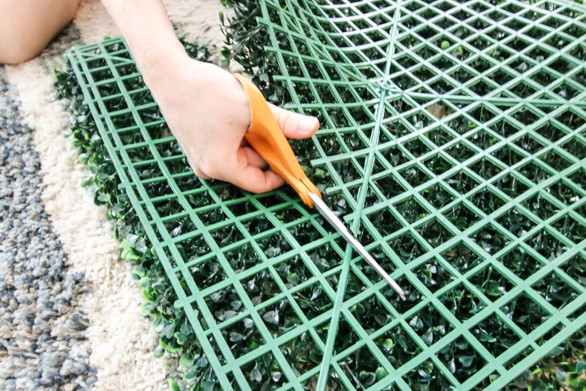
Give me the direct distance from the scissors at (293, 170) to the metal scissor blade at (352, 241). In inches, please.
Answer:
2.6
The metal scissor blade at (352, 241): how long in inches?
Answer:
3.8
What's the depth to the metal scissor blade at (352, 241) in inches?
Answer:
18.4
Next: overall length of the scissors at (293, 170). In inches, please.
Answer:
7.6
